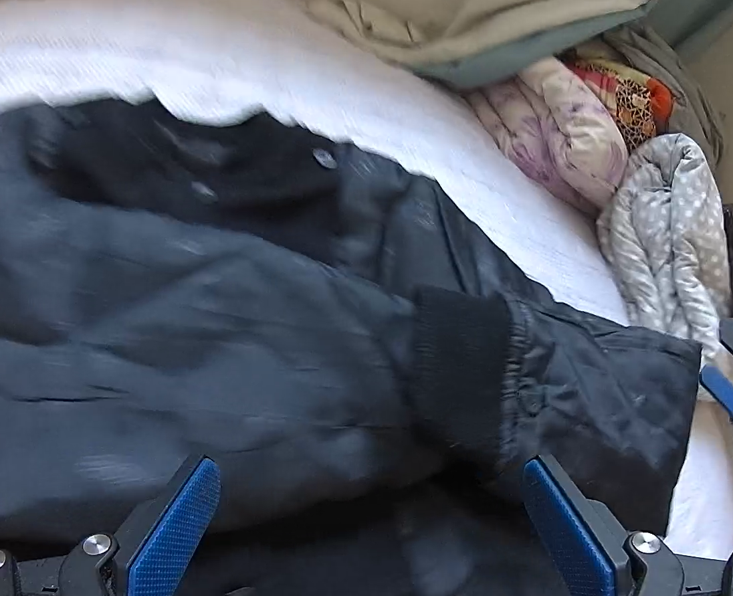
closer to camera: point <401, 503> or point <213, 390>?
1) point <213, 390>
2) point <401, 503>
1)
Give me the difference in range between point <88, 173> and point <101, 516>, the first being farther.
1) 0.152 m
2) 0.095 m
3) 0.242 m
2)
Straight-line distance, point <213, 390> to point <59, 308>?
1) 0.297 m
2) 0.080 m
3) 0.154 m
2)
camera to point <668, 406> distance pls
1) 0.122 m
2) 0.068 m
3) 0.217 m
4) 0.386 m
3)
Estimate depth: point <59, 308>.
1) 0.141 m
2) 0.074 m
1)
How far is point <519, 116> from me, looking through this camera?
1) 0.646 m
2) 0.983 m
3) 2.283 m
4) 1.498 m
1)
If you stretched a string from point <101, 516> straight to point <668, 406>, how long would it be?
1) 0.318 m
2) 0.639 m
1)
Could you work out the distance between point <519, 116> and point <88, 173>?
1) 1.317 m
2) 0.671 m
2)
